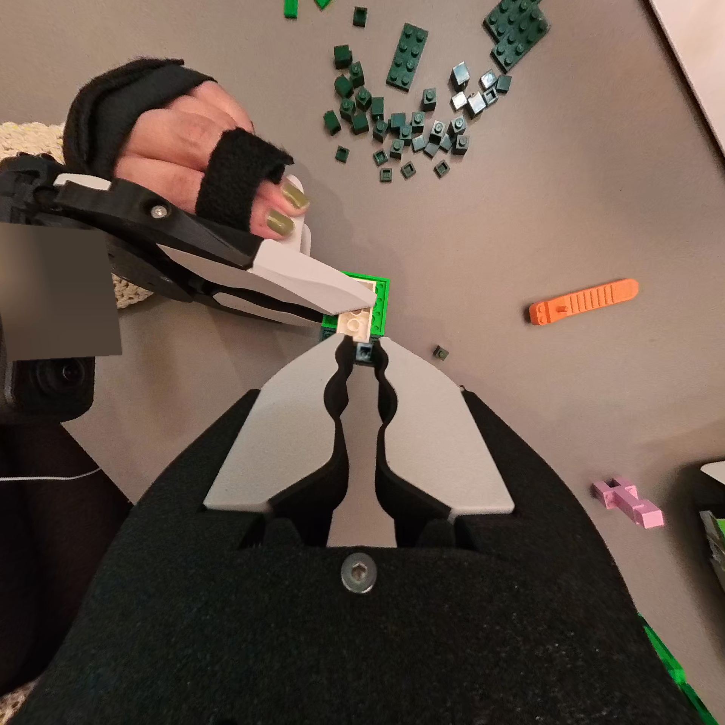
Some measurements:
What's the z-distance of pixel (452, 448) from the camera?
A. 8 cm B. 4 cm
A
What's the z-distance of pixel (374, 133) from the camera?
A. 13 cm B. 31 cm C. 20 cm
C
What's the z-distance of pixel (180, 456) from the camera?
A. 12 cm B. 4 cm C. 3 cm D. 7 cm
D
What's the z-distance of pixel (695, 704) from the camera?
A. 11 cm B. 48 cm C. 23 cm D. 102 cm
C
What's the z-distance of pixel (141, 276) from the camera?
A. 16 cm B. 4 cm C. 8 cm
A
